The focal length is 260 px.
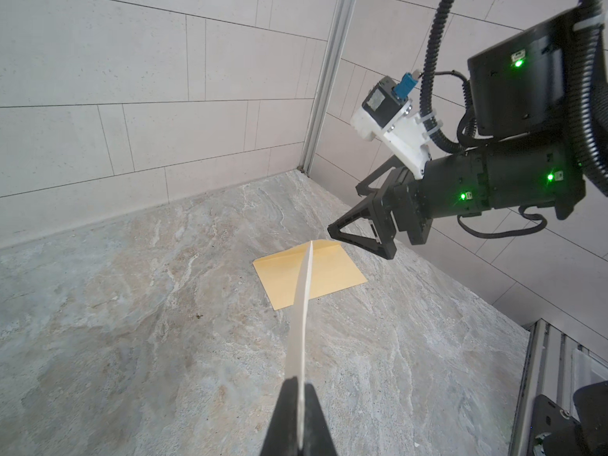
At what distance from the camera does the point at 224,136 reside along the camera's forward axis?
0.64 metres

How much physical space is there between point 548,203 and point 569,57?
3.94 inches

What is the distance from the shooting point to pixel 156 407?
0.30 metres

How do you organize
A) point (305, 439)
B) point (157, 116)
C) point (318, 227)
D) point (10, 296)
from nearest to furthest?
1. point (305, 439)
2. point (10, 296)
3. point (157, 116)
4. point (318, 227)

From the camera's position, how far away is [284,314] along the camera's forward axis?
17.60 inches

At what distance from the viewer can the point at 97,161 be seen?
1.539ft

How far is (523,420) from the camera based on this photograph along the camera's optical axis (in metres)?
0.41

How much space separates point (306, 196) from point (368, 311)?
1.200 feet

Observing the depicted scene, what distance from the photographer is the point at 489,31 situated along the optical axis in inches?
21.22

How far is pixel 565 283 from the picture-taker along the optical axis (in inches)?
22.06

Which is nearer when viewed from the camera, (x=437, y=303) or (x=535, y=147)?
(x=535, y=147)

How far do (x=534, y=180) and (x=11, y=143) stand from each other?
645mm

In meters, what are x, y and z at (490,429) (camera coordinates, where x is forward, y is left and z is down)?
(0.390, -0.279, 0.283)

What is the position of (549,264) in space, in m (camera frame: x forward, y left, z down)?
(0.569, -0.514, 0.073)

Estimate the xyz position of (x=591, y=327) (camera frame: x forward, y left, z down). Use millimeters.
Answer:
(555, -589, 191)

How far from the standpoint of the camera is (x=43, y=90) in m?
0.38

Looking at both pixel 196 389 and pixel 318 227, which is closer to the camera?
pixel 196 389

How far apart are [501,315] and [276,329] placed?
50.7 cm

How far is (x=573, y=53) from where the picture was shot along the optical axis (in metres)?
0.19

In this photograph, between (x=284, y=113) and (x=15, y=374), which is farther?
(x=284, y=113)

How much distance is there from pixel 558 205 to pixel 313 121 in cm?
69.7

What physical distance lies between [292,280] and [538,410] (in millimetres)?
443

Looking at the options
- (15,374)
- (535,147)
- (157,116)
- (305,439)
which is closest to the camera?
(305,439)
